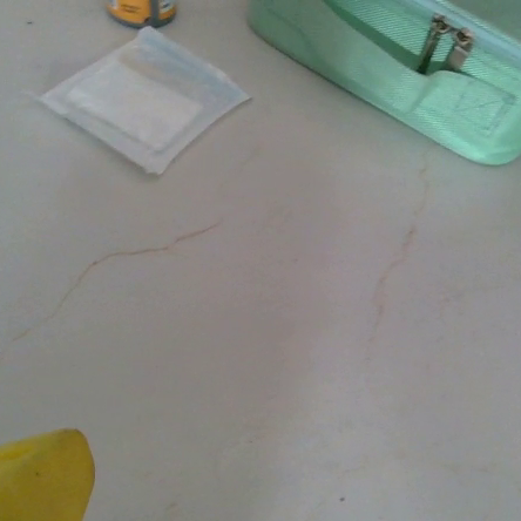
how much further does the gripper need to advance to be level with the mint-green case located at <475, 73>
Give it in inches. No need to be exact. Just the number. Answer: 10
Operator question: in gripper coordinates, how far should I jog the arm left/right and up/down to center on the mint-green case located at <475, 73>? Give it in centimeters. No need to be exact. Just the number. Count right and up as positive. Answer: (10, 6)
